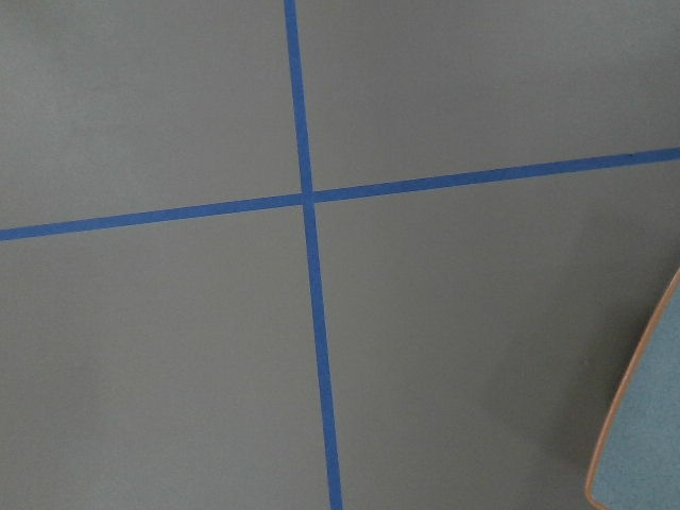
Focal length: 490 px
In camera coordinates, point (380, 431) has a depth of 40.0 centimeters.
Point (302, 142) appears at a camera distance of 42.2 centimeters.
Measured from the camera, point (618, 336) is 39.3 centimeters away.
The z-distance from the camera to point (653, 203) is 40.0 centimeters.
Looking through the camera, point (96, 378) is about 41.7 centimeters away.
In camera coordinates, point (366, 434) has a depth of 40.0 centimeters.
